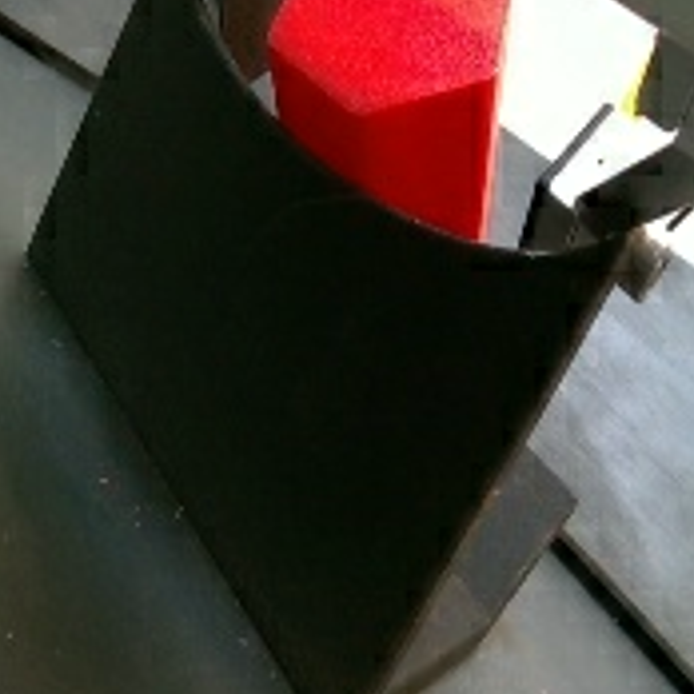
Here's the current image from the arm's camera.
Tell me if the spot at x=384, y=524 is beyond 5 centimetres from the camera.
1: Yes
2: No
1
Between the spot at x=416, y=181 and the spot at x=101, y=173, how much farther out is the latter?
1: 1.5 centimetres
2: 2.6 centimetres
2
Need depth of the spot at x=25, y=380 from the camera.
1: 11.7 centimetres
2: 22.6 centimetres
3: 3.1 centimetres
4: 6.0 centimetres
1
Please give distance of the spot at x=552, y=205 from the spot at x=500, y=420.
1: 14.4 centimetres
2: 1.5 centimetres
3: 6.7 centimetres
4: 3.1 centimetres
4
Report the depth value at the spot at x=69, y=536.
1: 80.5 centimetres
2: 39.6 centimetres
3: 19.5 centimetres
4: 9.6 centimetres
4
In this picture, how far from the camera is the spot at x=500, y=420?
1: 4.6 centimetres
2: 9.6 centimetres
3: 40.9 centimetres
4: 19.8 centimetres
2
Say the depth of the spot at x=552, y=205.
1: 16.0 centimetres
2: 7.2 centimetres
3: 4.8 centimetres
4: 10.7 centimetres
4
